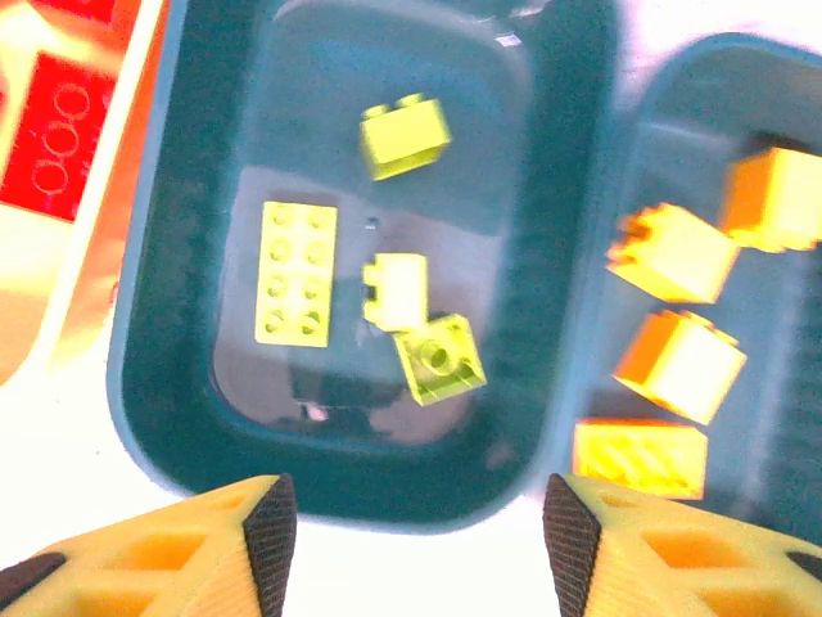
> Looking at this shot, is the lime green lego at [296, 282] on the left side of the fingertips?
Yes
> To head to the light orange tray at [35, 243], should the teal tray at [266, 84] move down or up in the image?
Down
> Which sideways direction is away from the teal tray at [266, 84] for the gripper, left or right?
Right
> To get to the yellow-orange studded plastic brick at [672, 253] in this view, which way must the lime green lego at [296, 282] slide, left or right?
Right
